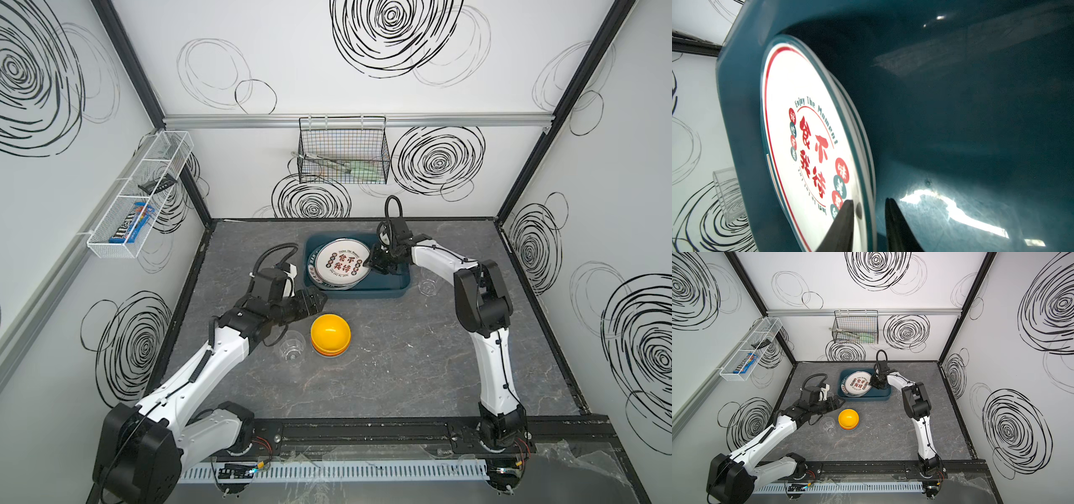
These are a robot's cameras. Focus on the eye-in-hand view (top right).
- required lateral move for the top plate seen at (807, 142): Left.
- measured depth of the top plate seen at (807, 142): 14.8 cm.
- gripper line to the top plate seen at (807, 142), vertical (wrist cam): Up: 0.6 cm.
